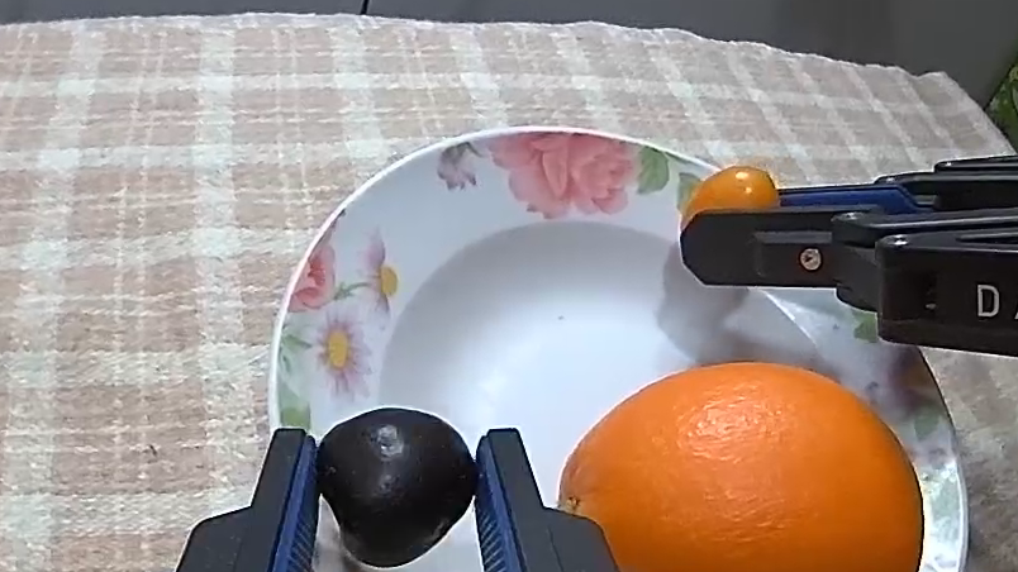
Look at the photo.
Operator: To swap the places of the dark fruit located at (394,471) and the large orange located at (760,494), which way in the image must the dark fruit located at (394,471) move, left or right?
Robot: right
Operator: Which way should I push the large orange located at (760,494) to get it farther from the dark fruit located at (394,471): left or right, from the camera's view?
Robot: right
